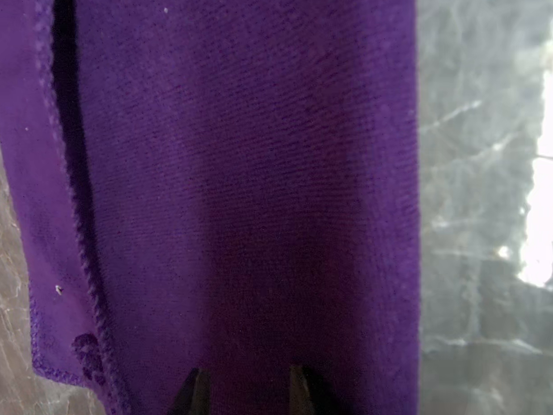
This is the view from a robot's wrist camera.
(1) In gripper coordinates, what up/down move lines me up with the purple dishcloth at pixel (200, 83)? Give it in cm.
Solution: 8.0 cm up.
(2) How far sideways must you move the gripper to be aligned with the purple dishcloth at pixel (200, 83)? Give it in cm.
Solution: 1.4 cm left.
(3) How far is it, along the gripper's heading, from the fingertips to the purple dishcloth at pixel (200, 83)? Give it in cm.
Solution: About 2.5 cm.
